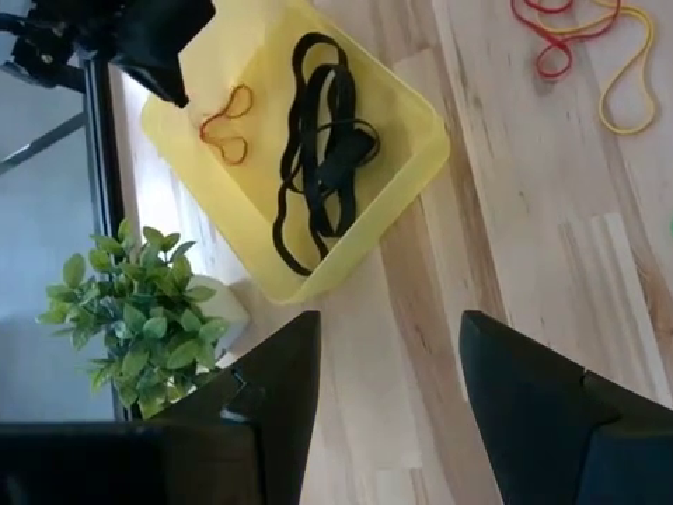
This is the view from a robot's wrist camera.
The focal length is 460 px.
From the wrist camera, does the shallow translucent yellow plastic bin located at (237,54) show up left or right of the gripper?
[A] left
[B] right
Answer: [A] left
Question for the scene: gripper goes 32 inches ahead in its facing direction — is the shallow translucent yellow plastic bin still beyond it?
[A] Yes
[B] No
Answer: [B] No
Which way, up or down in the wrist camera picture, should the jaws move so they point straight at the shallow translucent yellow plastic bin?
[A] down
[B] up
Answer: [B] up
